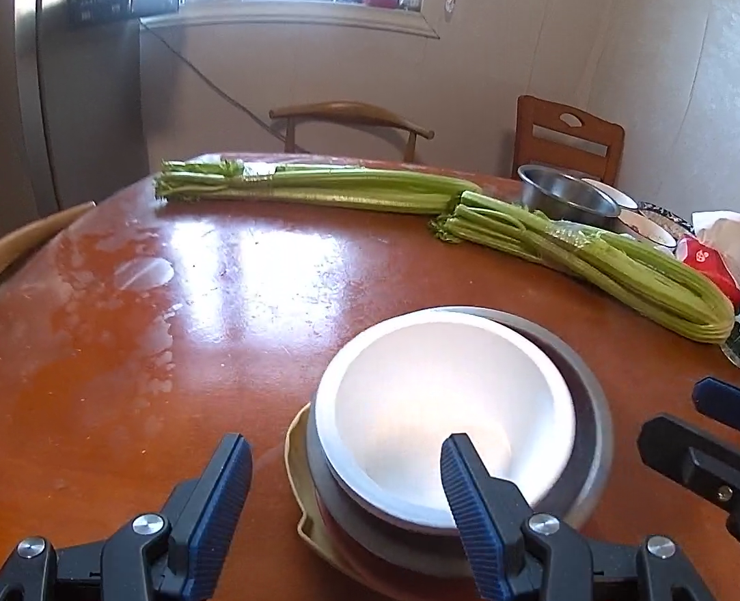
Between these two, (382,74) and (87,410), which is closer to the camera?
(87,410)

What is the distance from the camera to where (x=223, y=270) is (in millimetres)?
377

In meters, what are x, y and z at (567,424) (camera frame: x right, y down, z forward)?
(0.078, 0.047, 0.145)

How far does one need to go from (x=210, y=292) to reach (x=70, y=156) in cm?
68.5

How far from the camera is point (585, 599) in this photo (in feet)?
0.165

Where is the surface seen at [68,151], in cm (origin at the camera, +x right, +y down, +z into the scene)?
(-63.3, -33.6, 68.3)

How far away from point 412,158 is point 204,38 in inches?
29.78

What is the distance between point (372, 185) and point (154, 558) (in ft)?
1.605

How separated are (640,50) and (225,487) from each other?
5.106ft

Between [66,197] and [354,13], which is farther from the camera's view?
[354,13]

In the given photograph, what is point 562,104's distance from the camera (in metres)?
1.120

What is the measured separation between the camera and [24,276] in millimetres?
327

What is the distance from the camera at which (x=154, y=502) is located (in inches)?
7.53

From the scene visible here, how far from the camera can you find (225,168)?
0.479m

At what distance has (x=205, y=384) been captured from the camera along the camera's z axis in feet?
0.880

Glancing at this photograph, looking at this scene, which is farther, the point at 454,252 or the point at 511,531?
the point at 454,252

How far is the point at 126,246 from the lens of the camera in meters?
0.391

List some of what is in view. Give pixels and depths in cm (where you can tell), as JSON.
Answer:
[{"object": "white bowl", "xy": [441, 403]}, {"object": "table", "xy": [115, 369], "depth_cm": 26.2}]
